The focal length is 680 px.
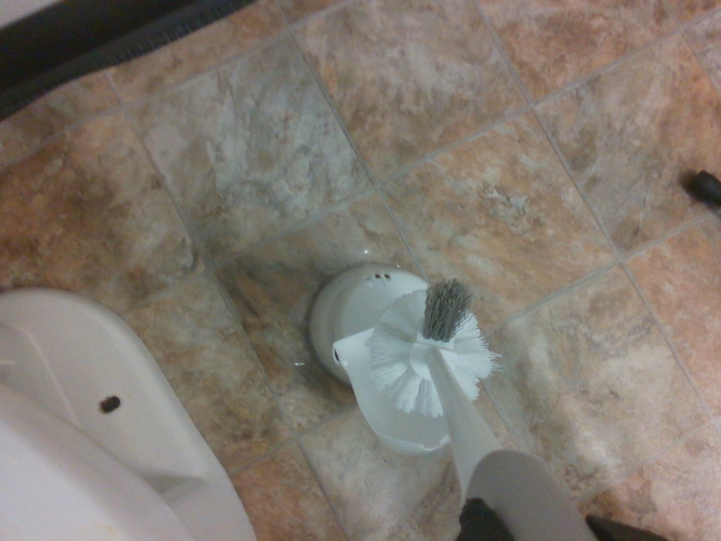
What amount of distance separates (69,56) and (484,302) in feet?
1.704

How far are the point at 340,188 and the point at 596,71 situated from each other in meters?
0.323

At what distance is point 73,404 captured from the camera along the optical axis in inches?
26.88

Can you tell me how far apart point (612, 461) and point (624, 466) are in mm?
14

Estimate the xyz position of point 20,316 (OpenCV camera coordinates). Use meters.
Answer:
(-0.342, 0.054, 0.691)

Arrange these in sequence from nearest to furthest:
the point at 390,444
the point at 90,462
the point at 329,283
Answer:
1. the point at 90,462
2. the point at 390,444
3. the point at 329,283

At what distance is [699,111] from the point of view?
0.785 metres

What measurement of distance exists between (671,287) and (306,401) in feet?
1.357

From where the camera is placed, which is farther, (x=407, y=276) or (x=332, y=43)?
(x=332, y=43)

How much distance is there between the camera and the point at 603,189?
761mm

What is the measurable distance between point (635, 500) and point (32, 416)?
1.972 ft

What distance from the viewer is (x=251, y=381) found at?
70.4 centimetres

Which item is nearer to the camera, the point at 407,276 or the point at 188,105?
the point at 407,276

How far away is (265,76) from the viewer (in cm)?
76.0

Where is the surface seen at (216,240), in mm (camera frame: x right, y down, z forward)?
(-154, -23, 724)

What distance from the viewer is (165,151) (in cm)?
73.7

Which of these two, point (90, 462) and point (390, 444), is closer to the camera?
point (90, 462)

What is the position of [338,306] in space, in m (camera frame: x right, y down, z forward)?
(-0.020, 0.037, 0.569)

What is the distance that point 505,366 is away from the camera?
0.724 m

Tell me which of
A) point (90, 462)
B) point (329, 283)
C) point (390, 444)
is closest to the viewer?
point (90, 462)

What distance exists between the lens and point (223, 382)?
2.302 ft

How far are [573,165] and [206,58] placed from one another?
42.4 cm

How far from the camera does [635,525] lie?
0.708 meters
